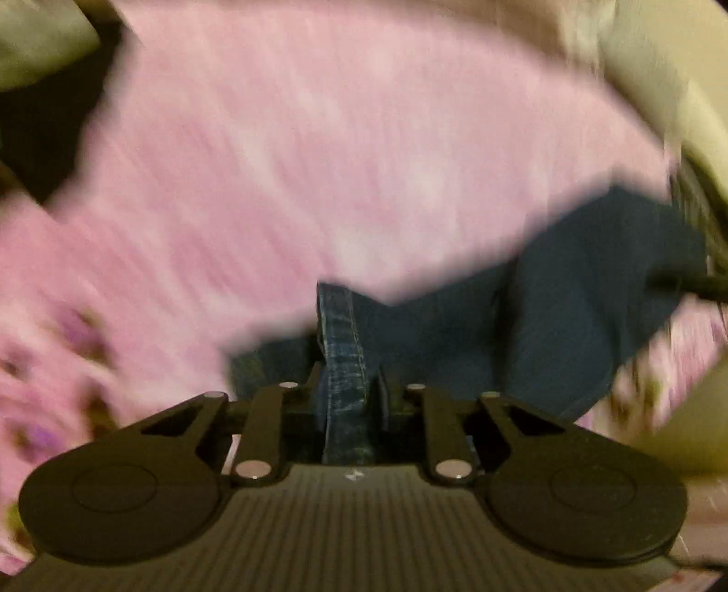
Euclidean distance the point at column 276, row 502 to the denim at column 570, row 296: 34cm.
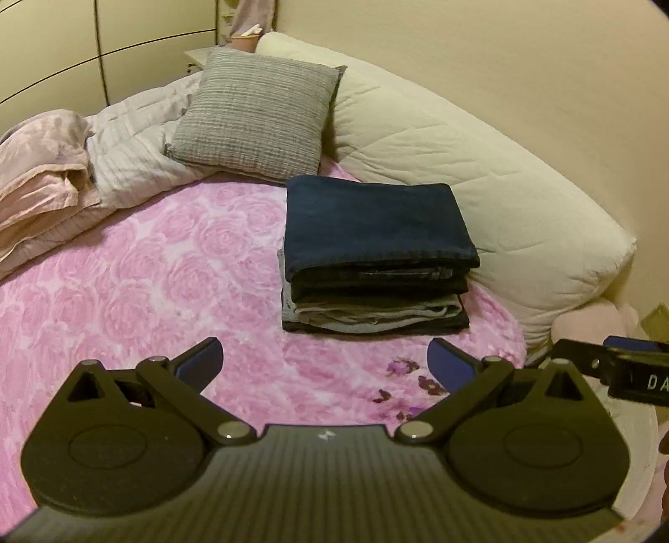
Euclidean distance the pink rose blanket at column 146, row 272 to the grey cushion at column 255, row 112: 46cm.
